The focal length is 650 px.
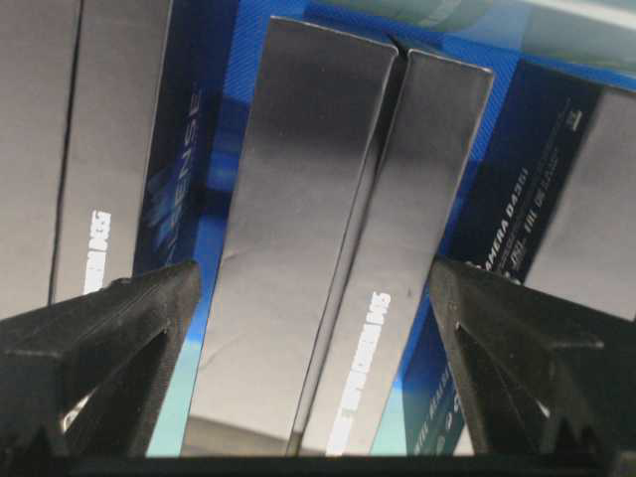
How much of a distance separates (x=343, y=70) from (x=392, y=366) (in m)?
0.080

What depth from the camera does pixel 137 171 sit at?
16.5 centimetres

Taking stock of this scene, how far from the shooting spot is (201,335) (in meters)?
0.283

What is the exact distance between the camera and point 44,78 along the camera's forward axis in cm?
15.8

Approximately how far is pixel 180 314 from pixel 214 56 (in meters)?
0.099

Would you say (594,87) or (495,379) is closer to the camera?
(495,379)

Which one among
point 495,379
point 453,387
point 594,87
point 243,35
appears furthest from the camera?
point 243,35

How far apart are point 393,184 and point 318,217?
2.0cm

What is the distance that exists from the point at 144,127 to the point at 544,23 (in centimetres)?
9.5

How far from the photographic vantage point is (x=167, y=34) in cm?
15.4

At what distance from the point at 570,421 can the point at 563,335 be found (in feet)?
0.042

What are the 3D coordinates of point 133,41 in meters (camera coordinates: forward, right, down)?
(0.154, -0.043, -0.049)

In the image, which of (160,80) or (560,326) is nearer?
(560,326)

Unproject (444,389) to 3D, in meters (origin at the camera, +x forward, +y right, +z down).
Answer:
(0.209, 0.042, 0.046)

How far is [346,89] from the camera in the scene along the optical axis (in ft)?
0.496

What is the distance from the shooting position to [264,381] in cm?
18.0

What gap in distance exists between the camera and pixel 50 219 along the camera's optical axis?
171 mm

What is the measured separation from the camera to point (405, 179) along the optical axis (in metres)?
0.158

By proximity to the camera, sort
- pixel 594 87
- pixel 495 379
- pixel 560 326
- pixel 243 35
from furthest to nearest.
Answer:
pixel 243 35 → pixel 594 87 → pixel 495 379 → pixel 560 326

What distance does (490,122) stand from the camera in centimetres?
23.9

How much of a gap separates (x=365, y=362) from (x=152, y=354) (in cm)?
6.4

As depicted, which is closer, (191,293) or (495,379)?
(495,379)

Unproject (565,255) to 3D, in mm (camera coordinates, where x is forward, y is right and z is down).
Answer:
(161, 63, 2)
